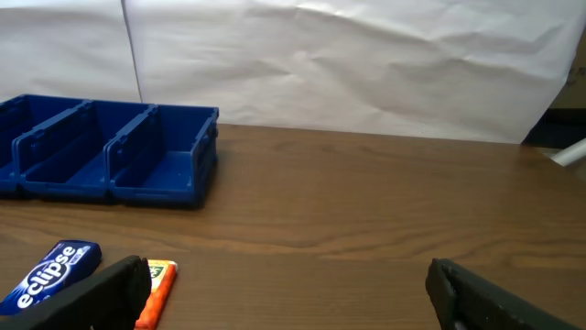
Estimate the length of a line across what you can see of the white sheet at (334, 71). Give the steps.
True size ≈ 80.8 cm
Edge pixels: (137, 71), (567, 71)
Size in the image = 567 - 137 = 430 px
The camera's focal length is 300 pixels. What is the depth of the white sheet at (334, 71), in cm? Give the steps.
Depth = focal length × true size / size in the image = 300 × 80.8 / 430 = 56.4 cm
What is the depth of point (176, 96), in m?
0.58
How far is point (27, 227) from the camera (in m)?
0.33
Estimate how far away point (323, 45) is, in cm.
53.5
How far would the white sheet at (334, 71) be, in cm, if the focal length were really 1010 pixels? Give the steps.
Depth = focal length × true size / size in the image = 1010 × 80.8 / 430 = 189.8 cm
